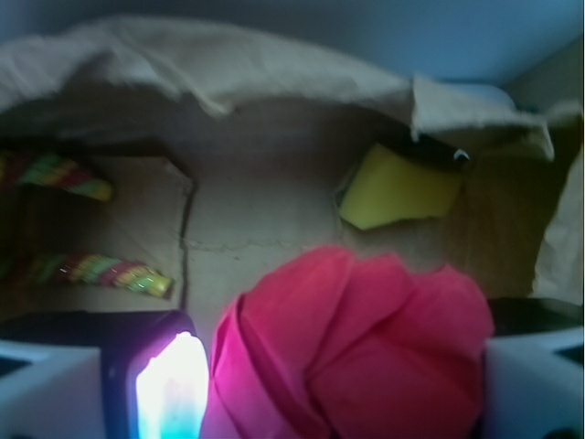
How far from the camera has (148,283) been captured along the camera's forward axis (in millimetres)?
183

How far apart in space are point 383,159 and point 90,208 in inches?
7.38

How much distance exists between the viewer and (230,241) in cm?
20.1

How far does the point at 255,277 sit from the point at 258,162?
0.255 ft

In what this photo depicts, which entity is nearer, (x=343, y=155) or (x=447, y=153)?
(x=447, y=153)

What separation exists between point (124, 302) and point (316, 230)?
0.440 feet

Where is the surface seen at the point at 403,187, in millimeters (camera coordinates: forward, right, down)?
(165, 69, -19)

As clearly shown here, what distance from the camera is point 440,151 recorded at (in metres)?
0.168

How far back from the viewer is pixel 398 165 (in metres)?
0.160

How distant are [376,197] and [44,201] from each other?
0.214 metres

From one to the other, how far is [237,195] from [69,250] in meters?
0.117

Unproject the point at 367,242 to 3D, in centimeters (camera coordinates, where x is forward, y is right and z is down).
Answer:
(20.6, 6.1, 1.3)

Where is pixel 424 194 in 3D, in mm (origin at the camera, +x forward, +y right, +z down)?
(166, 82, -16)

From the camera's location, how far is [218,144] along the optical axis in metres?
0.204

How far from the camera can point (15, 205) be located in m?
0.180

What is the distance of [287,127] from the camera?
204mm

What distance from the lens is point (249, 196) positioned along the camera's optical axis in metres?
0.205

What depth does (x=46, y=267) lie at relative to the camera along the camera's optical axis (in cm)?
17.2

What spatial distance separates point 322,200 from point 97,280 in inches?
5.99
